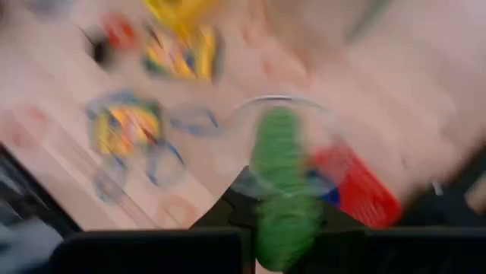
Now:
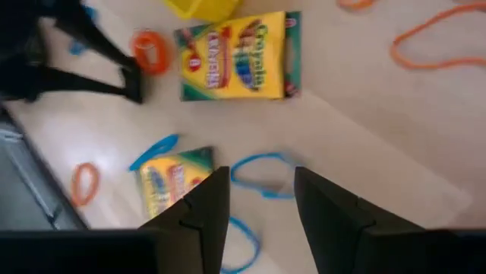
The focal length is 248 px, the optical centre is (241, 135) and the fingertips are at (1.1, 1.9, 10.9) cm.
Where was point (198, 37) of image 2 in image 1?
[163, 37]
